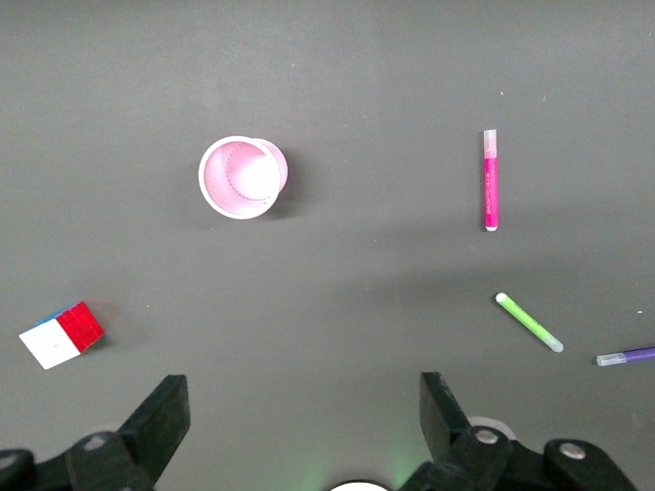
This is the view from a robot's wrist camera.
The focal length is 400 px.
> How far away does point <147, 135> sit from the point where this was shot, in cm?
51.7
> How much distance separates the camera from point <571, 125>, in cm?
50.8
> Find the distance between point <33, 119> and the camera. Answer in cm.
51.2
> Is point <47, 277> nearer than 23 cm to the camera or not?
No
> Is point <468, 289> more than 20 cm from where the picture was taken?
Yes
